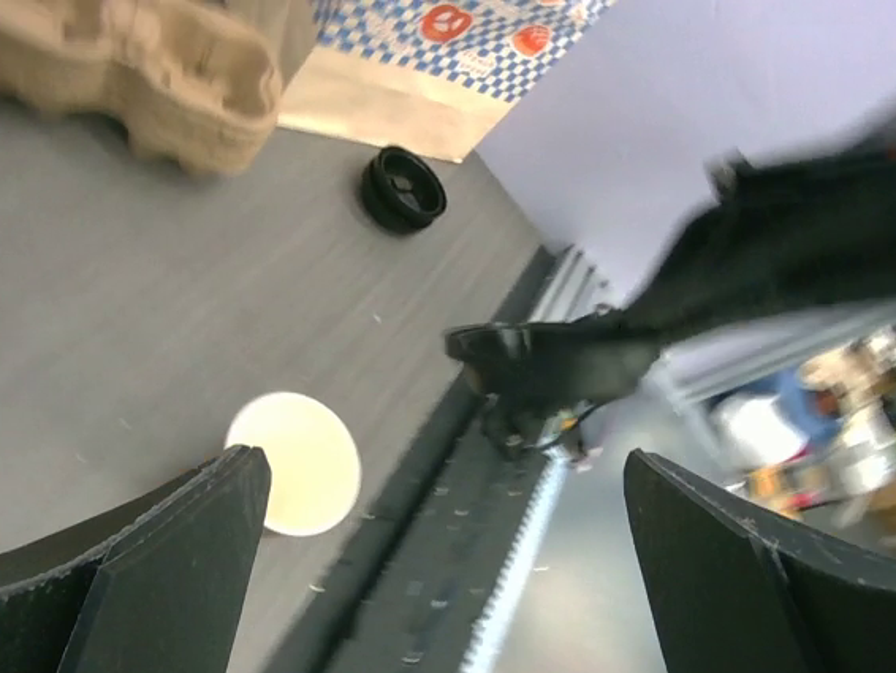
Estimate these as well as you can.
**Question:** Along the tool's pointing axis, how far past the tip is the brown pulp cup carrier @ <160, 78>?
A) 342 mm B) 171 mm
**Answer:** A) 342 mm

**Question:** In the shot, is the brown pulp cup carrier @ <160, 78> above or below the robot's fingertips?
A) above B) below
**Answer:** A) above

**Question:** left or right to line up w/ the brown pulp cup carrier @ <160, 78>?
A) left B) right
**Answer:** A) left

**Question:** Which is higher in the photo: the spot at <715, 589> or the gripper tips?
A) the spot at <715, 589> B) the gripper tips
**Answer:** B) the gripper tips

